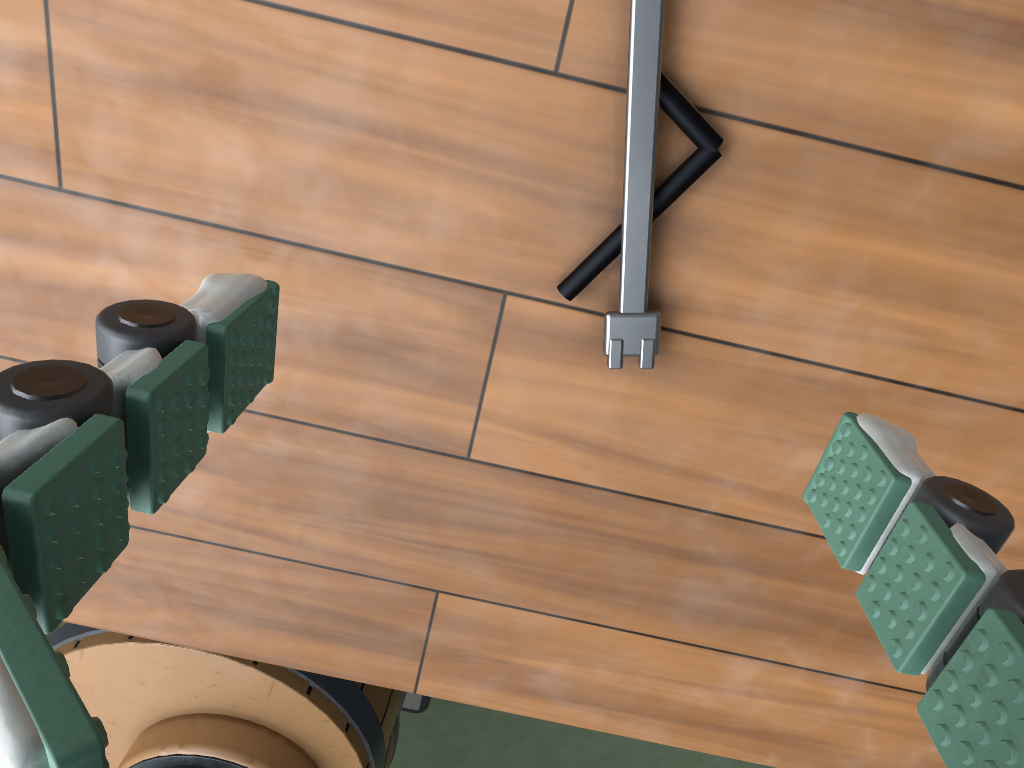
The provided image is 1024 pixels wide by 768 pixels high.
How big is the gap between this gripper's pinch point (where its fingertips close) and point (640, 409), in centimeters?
30.8

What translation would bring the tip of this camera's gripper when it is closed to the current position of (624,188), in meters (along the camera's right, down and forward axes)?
(0.049, -0.103, 0.222)

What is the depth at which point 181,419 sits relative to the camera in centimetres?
11.0

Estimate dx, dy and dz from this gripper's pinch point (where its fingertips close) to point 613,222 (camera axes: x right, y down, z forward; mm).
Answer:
(47, -91, 246)

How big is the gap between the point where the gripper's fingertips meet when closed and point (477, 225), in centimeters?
26.9

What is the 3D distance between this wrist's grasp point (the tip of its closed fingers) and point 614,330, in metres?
0.262

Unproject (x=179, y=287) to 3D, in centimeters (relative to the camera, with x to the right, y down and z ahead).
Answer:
(-19.9, -5.8, 43.1)

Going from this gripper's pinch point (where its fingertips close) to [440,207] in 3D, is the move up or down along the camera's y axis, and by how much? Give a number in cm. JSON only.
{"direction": "up", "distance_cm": 10.0}

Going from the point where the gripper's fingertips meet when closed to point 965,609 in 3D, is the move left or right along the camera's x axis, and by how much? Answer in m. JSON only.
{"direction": "right", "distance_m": 0.059}

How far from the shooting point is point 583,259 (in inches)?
15.99

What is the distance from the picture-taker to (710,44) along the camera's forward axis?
352 mm

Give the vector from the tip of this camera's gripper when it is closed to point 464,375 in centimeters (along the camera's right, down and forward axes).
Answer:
(-3.8, -0.7, 29.6)

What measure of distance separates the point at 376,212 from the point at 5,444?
1.089 feet

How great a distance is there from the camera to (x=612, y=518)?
0.489 meters

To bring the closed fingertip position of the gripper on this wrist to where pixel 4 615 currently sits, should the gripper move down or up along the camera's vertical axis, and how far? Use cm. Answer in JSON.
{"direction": "down", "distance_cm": 1.9}

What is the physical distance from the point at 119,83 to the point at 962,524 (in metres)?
0.424

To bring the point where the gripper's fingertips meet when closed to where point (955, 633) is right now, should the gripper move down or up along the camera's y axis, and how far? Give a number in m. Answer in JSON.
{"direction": "down", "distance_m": 0.037}

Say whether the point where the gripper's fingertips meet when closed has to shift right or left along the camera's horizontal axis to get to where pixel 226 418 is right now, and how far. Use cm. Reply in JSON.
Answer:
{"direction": "left", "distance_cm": 6.1}

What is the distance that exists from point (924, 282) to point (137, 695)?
2.361 feet

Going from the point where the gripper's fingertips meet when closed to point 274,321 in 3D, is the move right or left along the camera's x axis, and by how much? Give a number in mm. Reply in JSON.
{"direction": "left", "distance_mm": 56}
